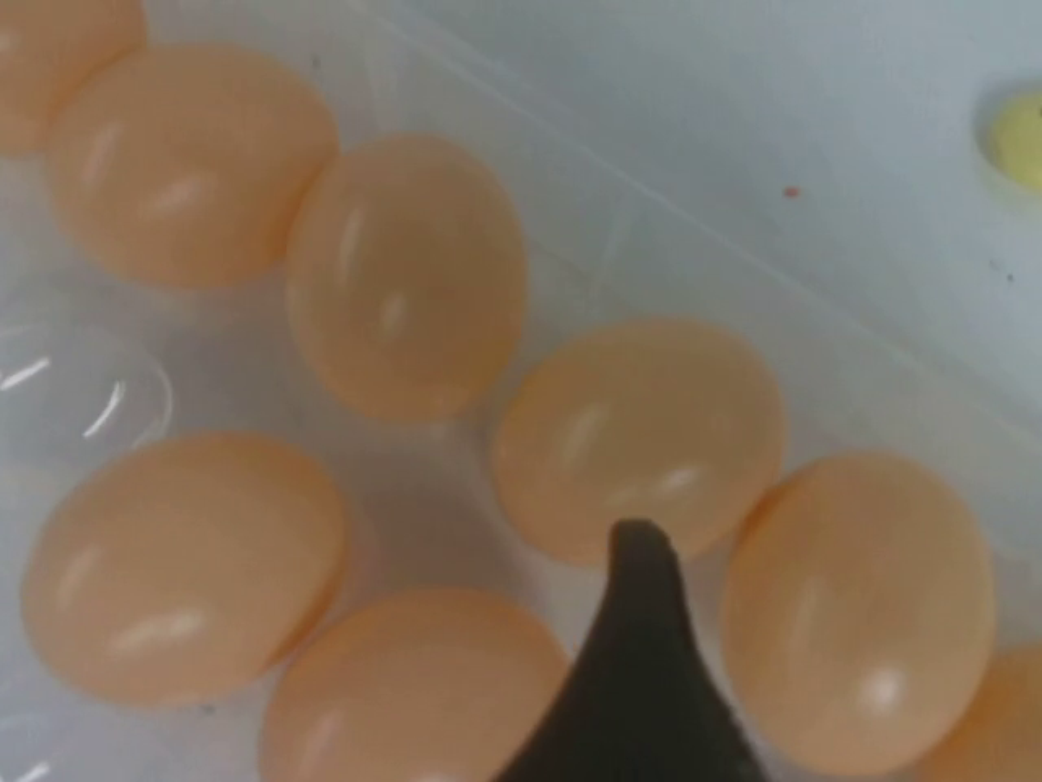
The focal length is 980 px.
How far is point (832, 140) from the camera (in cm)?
22.1
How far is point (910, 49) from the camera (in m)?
0.224
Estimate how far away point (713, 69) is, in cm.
22.3
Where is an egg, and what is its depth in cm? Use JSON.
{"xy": [183, 569], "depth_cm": 16.2}
